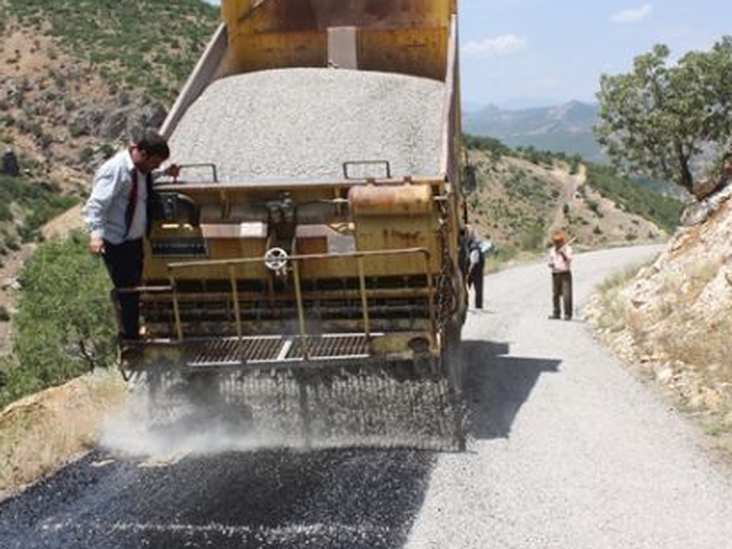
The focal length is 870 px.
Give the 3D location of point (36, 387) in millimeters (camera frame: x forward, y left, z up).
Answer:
(24482, 9171, -3154)

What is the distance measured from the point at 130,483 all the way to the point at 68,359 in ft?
72.7

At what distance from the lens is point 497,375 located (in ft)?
29.9

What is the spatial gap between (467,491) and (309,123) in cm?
325

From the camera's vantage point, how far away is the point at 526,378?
352 inches

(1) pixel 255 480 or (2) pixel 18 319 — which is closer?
(1) pixel 255 480

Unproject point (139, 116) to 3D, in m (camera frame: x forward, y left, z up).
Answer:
(59.30, 15.20, 10.59)

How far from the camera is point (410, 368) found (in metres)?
6.15

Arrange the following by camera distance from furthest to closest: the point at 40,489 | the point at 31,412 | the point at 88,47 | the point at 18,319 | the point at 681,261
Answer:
the point at 88,47 > the point at 18,319 > the point at 681,261 > the point at 31,412 > the point at 40,489

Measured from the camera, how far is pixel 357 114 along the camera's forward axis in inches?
284

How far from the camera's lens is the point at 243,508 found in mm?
5138

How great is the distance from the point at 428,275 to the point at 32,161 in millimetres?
59753

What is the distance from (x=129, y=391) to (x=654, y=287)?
7.52 metres

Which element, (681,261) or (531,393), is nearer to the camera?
(531,393)

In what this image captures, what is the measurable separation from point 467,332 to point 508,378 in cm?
301

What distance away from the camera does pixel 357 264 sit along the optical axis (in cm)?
619

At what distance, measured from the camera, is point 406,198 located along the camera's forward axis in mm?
5916

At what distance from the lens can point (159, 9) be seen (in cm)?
7903

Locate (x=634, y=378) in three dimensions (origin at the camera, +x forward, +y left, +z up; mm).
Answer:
(8950, -2782, -1078)

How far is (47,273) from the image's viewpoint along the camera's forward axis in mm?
28680

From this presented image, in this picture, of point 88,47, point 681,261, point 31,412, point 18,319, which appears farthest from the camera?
point 88,47

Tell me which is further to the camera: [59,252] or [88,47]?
[88,47]

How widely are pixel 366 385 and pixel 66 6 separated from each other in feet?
260
